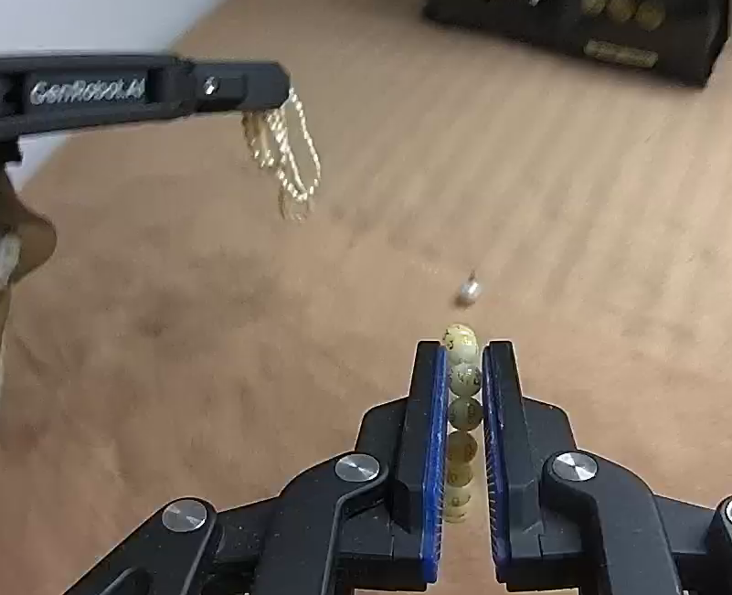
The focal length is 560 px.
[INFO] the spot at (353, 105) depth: 36.2 cm.
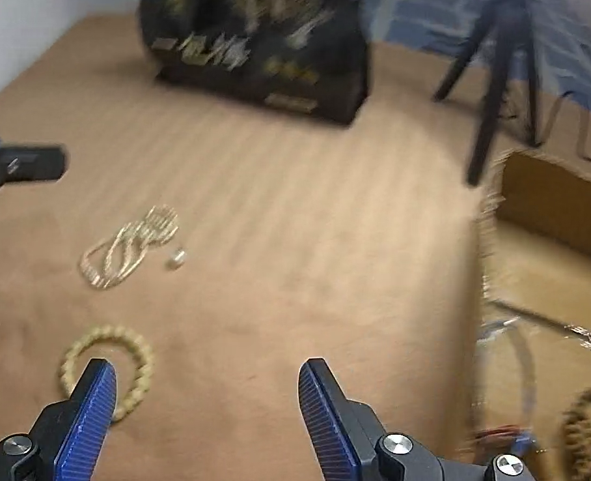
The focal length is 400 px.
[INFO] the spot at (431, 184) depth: 31.4 cm.
